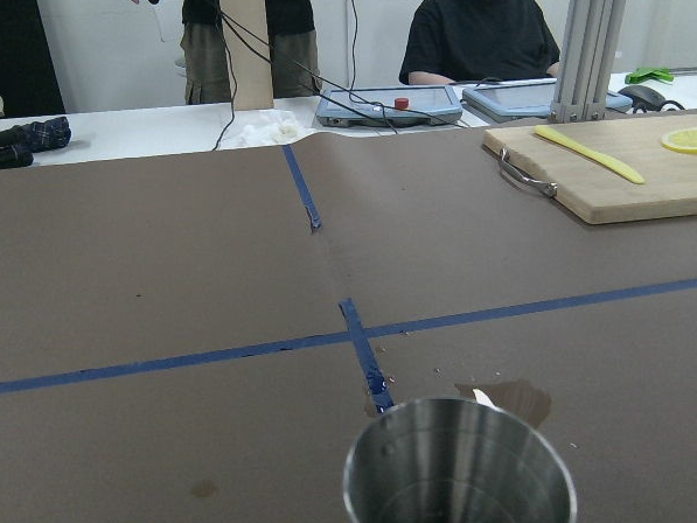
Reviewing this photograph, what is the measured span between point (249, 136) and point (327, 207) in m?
0.53

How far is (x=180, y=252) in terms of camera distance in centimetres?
44.9

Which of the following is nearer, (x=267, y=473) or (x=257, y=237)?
(x=267, y=473)

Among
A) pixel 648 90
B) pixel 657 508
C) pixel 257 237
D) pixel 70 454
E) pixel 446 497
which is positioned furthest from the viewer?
pixel 648 90

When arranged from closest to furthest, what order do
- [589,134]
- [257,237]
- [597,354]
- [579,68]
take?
[597,354] < [257,237] < [589,134] < [579,68]

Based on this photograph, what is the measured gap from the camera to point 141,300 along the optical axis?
1.272 feet

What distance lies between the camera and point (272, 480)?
0.26 m

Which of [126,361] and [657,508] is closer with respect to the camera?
[657,508]

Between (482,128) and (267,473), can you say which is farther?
(482,128)

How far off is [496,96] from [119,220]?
0.93 metres

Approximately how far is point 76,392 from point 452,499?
0.810 feet

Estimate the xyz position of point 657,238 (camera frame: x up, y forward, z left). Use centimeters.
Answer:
(1.9, 45.3, -25.7)

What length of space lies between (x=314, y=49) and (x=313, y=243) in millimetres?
1293

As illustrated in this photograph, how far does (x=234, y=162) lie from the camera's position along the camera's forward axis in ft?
2.08

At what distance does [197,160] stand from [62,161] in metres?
0.46

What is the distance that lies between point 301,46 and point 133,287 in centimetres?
130.4

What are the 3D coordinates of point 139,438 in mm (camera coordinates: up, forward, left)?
(-91, 278, 107)

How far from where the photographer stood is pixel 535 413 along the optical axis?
0.946 ft

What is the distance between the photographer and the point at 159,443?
27.5cm

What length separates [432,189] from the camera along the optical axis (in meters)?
0.55

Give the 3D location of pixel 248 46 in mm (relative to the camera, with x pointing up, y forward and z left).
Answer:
(467, 1172, 218)

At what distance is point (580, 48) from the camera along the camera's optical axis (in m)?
0.68

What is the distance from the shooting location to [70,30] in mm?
2138
